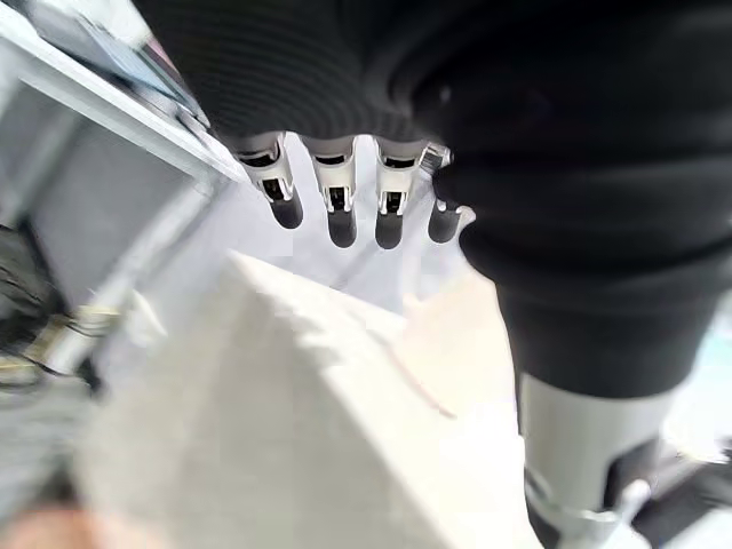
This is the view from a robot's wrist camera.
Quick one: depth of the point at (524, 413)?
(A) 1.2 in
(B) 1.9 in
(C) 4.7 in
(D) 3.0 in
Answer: D
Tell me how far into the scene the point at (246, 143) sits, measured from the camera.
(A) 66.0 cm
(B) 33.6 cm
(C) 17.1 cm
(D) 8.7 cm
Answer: D
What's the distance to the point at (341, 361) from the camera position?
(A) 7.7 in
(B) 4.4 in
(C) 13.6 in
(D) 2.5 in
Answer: A
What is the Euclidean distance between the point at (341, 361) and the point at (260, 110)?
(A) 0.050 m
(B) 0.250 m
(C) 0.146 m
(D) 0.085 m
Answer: C
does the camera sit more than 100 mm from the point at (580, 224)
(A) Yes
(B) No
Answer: B
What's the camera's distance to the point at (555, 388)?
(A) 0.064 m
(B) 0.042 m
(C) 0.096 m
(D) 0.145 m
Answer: A
